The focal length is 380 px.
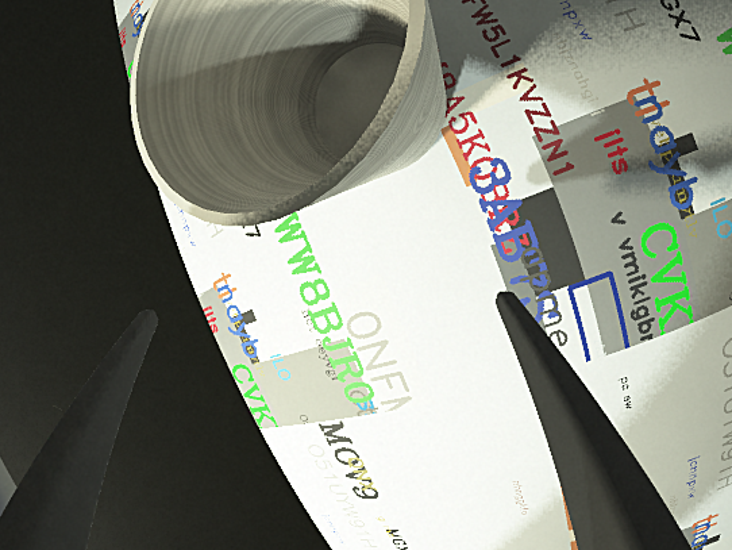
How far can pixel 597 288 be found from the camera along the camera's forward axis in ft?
0.43

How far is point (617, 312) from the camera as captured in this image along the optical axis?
0.13 meters

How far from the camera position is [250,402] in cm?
22.2

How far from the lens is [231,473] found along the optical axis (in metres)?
0.49

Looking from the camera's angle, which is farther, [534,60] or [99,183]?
[99,183]

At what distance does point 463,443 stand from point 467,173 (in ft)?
0.42

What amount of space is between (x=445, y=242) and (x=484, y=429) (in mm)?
91

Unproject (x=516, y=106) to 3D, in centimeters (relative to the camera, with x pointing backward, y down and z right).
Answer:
(-13.0, -6.6, 6.0)

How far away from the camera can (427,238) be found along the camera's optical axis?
0.16 meters

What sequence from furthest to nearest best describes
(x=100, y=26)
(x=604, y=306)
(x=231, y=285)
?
(x=100, y=26)
(x=231, y=285)
(x=604, y=306)

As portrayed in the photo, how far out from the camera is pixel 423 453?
0.18 m

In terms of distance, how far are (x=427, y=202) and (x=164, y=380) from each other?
1.520 ft

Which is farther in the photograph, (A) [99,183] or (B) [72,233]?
(A) [99,183]

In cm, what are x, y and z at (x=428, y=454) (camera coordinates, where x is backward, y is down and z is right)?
(-18.0, 9.4, 3.4)

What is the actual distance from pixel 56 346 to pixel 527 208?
48.5 centimetres

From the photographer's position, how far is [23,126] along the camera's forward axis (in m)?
0.34

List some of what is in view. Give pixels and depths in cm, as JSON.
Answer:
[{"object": "cup", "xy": [285, 65], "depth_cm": 13.3}]

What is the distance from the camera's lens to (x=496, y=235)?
0.476 feet
